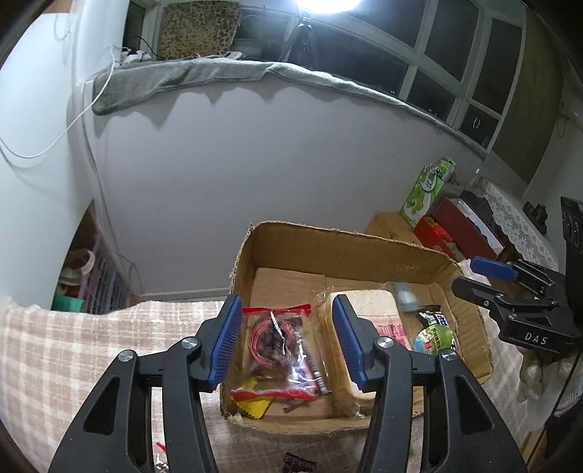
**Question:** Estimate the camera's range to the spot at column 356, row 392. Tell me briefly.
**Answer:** Around 5.3 in.

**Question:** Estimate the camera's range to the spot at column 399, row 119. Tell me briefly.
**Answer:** Around 21.4 in.

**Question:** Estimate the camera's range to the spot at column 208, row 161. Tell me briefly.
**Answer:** Around 19.7 in.

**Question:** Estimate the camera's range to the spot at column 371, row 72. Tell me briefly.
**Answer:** Around 41.3 in.

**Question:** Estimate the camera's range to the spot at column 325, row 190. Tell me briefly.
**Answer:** Around 26.6 in.

